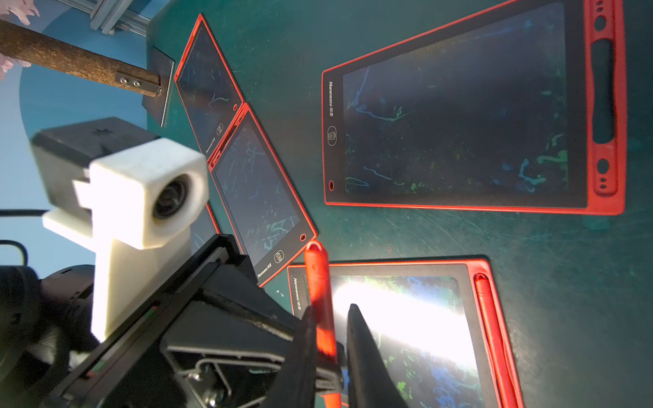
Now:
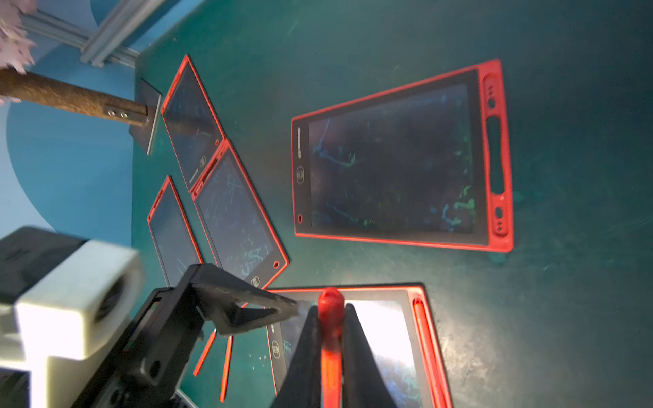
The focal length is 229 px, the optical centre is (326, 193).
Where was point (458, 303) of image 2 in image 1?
[536, 279]
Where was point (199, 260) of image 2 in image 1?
[217, 233]
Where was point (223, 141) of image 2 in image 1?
[242, 105]
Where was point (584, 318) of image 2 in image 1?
out of view
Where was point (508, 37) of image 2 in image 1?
out of view
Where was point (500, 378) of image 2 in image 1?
[593, 370]
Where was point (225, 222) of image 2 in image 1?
[246, 193]
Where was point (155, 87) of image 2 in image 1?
[167, 54]
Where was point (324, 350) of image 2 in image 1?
moved
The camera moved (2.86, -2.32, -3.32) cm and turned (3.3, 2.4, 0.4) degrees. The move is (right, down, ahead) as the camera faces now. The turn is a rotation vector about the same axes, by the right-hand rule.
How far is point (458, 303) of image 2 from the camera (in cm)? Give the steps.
Same point in image 1: (536, 279)
Lens distortion: small, but non-square pixels can throw off triangulation
Depth ≈ 20.0 cm
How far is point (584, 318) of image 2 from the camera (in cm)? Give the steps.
Same point in image 1: out of view, so can't triangulate
Depth ≈ 15.9 cm
